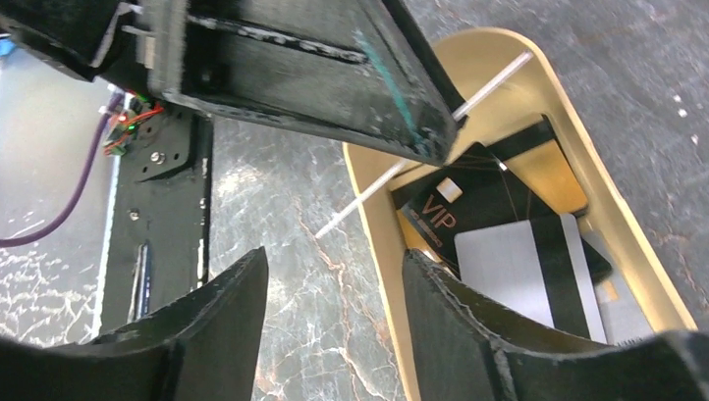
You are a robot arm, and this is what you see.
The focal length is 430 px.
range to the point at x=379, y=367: 8.8 in
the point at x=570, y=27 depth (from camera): 9.0 in
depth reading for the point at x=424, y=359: 4.5 in
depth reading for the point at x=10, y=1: 10.1 in
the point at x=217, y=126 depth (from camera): 13.7 in
